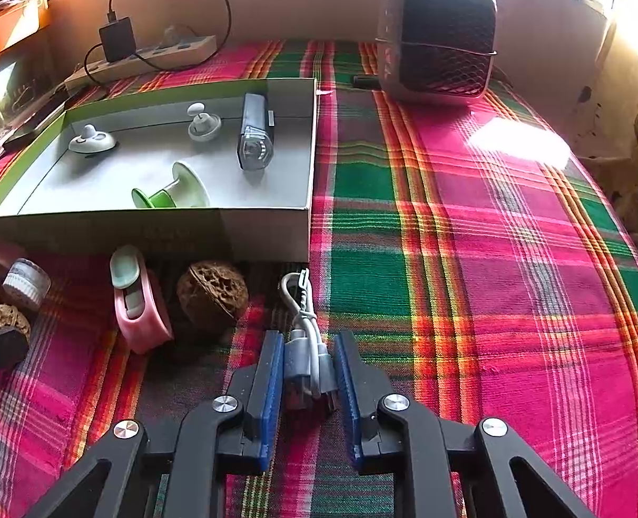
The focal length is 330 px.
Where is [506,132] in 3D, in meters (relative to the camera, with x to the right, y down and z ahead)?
(0.185, -0.123, 0.262)

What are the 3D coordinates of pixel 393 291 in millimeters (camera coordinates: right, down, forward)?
(35, 15, 148)

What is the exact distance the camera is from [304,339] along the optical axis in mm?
119

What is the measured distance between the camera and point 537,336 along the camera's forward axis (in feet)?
0.432

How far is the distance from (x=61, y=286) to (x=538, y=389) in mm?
252

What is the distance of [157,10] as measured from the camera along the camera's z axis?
379mm

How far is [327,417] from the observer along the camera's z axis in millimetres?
112

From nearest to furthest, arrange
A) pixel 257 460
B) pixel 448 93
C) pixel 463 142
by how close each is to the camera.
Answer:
1. pixel 257 460
2. pixel 463 142
3. pixel 448 93

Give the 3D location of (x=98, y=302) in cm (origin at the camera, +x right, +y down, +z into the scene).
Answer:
(-11.3, 2.2, 13.7)

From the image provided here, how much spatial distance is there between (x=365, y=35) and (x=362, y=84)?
0.218 meters

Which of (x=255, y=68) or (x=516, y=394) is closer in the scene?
(x=516, y=394)

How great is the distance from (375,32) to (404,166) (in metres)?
0.363

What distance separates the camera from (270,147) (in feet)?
0.615

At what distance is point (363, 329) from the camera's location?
0.135m

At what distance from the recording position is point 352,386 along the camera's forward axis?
8.8 cm

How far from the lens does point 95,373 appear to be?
11.5 centimetres

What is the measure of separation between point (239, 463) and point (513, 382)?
11.9cm

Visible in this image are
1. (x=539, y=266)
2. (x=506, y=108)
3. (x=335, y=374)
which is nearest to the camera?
(x=335, y=374)

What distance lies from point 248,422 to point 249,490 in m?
0.047

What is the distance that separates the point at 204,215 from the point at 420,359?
109 millimetres

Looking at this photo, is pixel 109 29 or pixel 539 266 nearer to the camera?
pixel 539 266

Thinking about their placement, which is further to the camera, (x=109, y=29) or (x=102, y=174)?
(x=109, y=29)

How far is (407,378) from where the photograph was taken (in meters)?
0.122
